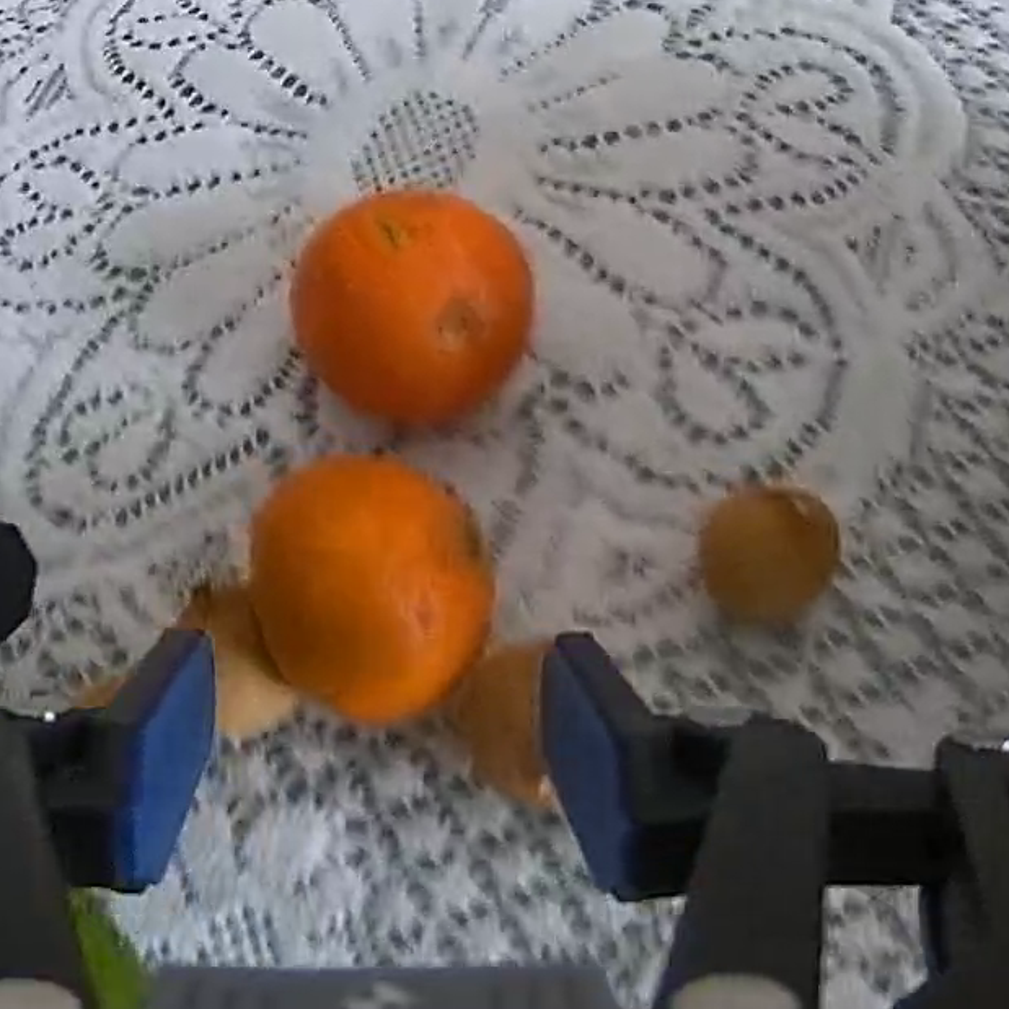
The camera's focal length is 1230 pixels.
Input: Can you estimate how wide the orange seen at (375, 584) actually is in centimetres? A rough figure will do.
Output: ~4 cm.
